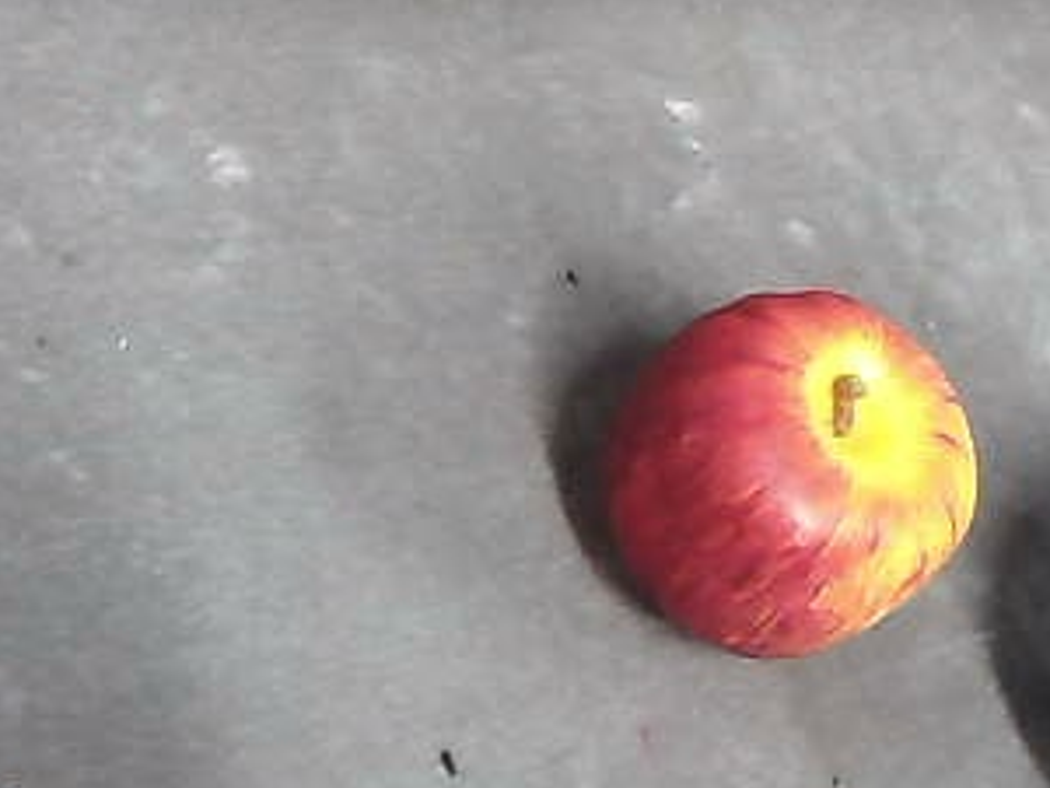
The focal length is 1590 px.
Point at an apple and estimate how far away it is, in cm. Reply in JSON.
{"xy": [789, 446], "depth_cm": 30.5}
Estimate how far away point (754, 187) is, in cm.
42.3
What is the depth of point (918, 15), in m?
0.489
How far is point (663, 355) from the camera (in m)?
0.321
